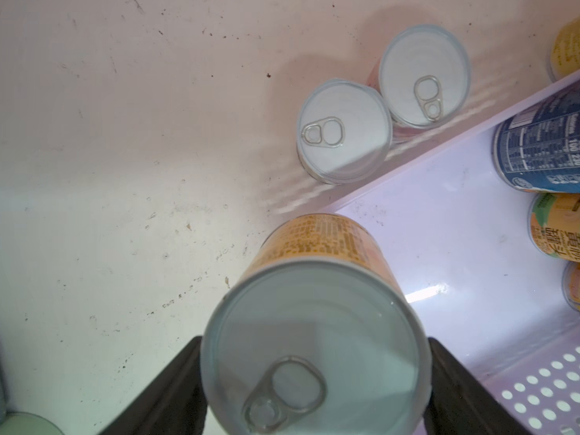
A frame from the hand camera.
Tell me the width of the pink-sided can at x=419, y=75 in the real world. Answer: ~7.4 cm
